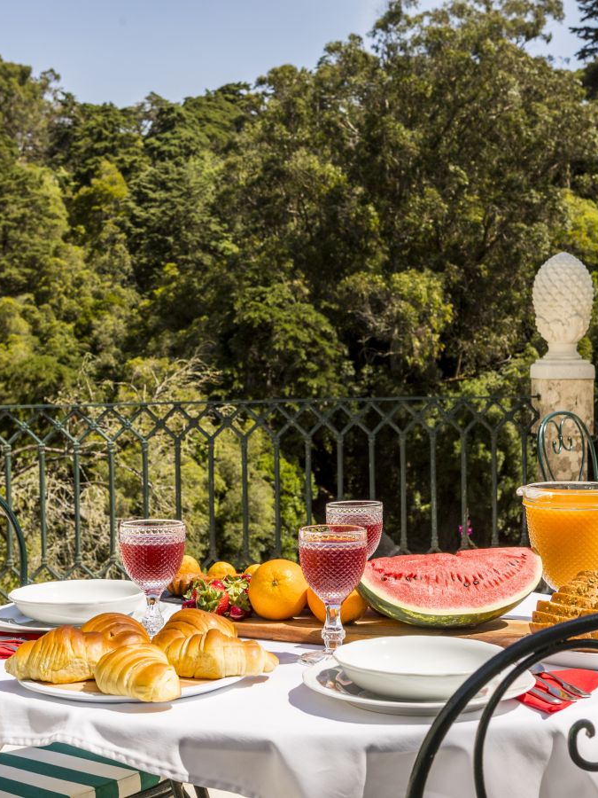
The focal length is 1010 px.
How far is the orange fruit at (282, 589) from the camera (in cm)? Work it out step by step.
Edge pixels: (278, 559), (278, 620)
Physical size ≈ 8.7 cm
Size in pixels = 620 - 559 = 61 px
Distance = focal length · physical size / size in pixels = 1010 · 8.7 / 61 = 144.0 cm
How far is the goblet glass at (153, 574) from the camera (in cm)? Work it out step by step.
Edge pixels: (150, 519), (150, 637)
Physical size ≈ 16.2 cm
Size in pixels = 637 - 519 = 118 px
Distance = focal length · physical size / size in pixels = 1010 · 16.2 / 118 = 138.7 cm
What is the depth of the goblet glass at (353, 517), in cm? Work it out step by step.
Edge pixels: (365, 500), (365, 559)
Physical size ≈ 9.3 cm
Size in pixels = 559 - 500 = 59 px
Distance = focal length · physical size / size in pixels = 1010 · 9.3 / 59 = 159.2 cm
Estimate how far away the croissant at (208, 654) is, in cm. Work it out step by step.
Edge pixels: (165, 655), (272, 653)
Physical size ≈ 12.4 cm
Size in pixels = √((272 - 165)² + (655 - 653)²) = 107 px
Distance = focal length · physical size / size in pixels = 1010 · 12.4 / 107 = 117.0 cm
